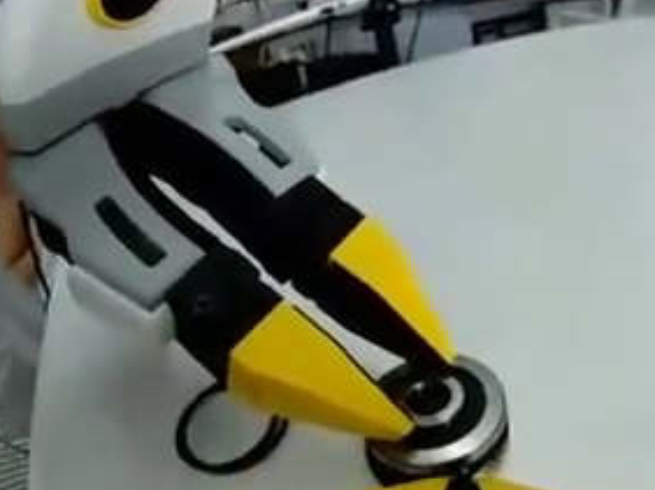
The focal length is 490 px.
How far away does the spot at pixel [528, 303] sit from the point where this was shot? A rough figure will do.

About 18 cm.

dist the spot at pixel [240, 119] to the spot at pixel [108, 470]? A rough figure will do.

Close to 14 cm.

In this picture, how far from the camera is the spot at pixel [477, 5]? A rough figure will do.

The camera is 188 cm from the spot at pixel [477, 5].

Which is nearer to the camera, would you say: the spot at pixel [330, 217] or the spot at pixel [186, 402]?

The spot at pixel [330, 217], I think.

